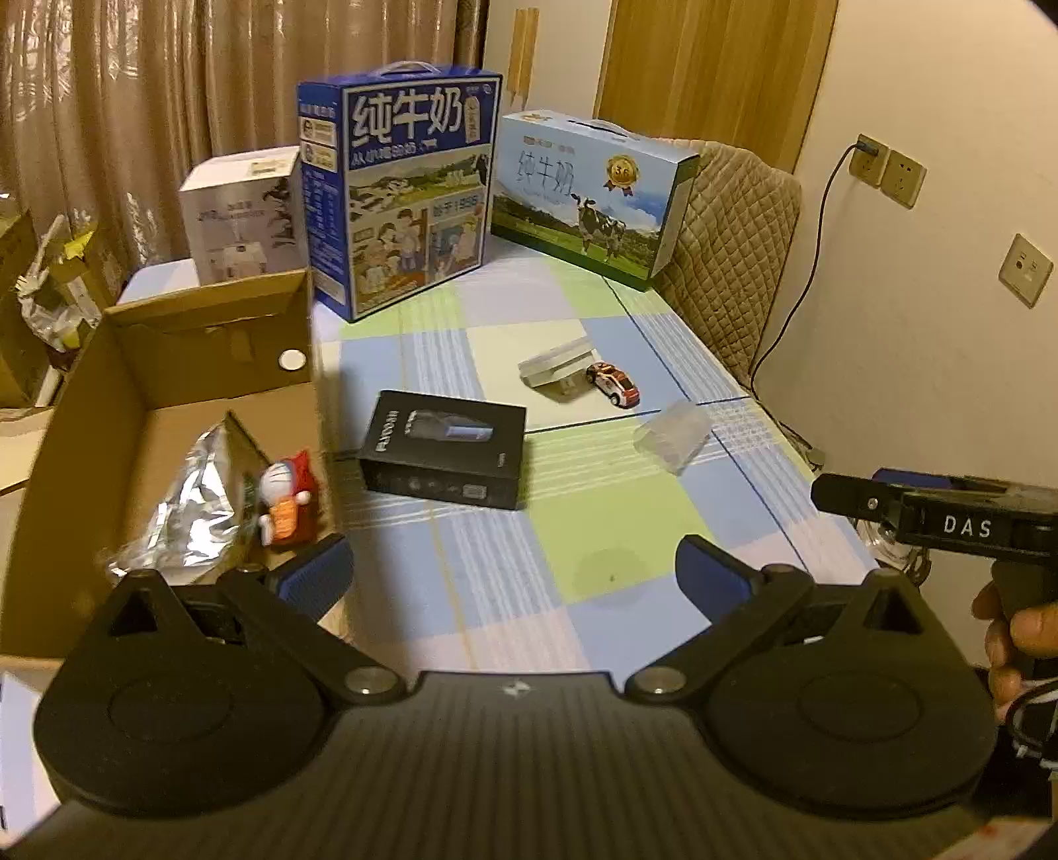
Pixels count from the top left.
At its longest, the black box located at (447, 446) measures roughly 12.7 cm.
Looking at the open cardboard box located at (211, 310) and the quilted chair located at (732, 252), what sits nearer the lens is the open cardboard box.
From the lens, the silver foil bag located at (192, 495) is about 29.5 cm away.
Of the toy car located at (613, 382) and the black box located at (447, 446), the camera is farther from the toy car.
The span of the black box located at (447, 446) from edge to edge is 8.7 cm.
